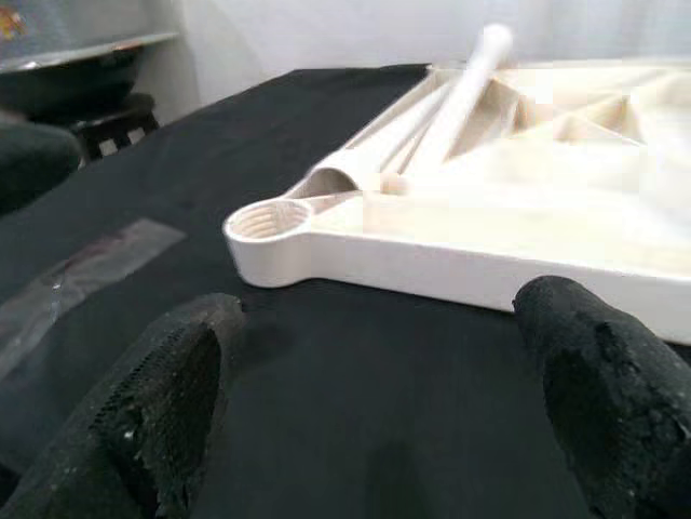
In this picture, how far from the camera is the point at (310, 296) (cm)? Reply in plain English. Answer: From the viewpoint of this photo, the point at (310, 296) is 24.7 centimetres away.
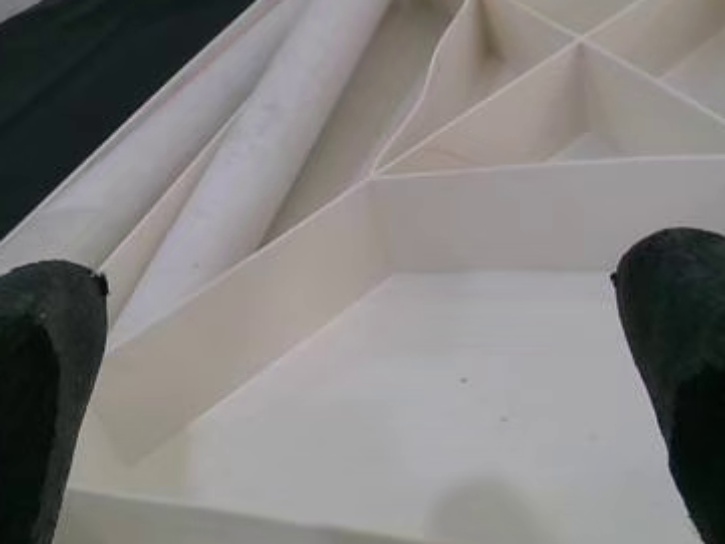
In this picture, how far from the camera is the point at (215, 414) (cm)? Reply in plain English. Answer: From the viewpoint of this photo, the point at (215, 414) is 21.2 centimetres away.
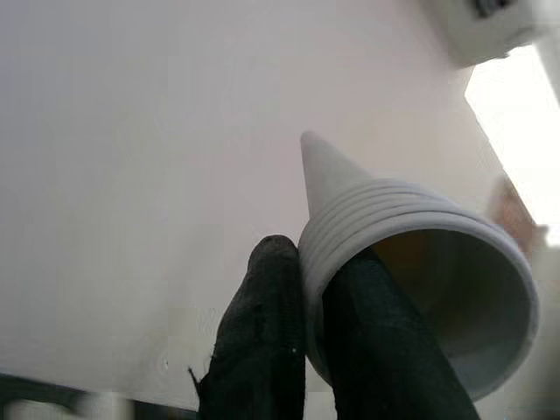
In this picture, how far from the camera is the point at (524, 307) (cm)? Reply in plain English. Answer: From the viewpoint of this photo, the point at (524, 307) is 7.4 centimetres away.
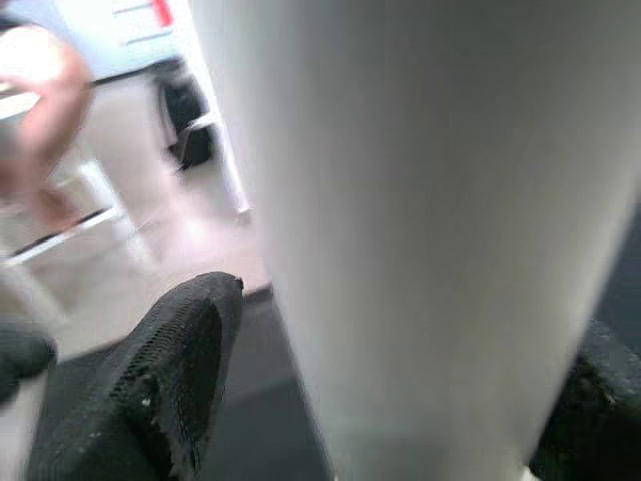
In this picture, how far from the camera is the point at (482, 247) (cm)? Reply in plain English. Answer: From the viewpoint of this photo, the point at (482, 247) is 4.7 centimetres away.
